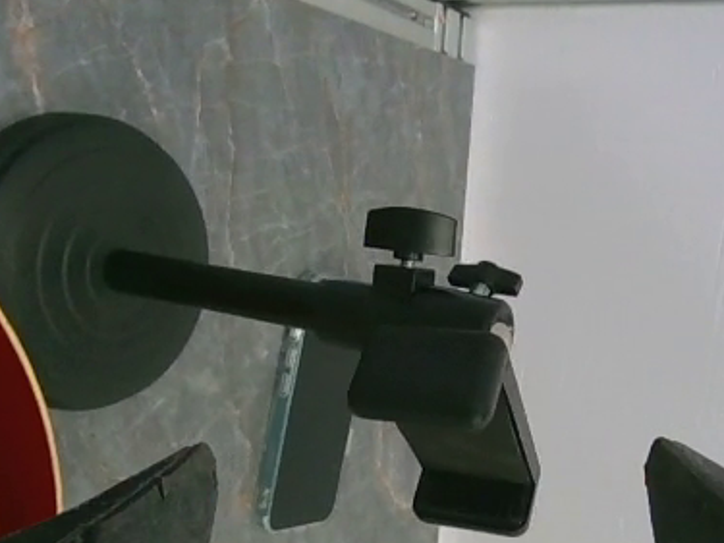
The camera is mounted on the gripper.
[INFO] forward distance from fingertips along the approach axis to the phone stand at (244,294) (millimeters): 106
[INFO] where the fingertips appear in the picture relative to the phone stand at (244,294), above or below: below
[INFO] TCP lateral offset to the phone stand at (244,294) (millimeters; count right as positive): -65
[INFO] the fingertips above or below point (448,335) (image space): below
